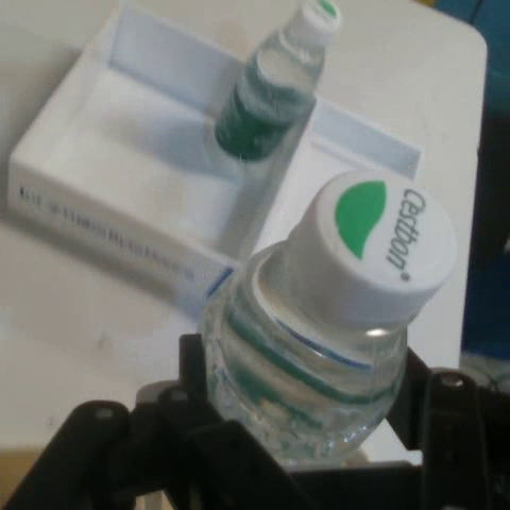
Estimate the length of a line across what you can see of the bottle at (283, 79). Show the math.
Physical span ≈ 6.2 cm
Opposite edges: (247, 61), (314, 96)
Span in the image = √((314 - 247)² + (96 - 61)²) = 76 px
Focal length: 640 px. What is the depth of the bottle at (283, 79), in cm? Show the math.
Distance = focal length × physical span / span in the image = 640 × 6.2 / 76 = 52.2 cm
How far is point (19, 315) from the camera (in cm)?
50.5
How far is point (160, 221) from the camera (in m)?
0.57
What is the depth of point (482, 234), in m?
1.30
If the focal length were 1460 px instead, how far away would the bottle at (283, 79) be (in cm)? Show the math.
Distance = focal length × physical span / span in the image = 1460 × 6.2 / 76 = 119.1 cm
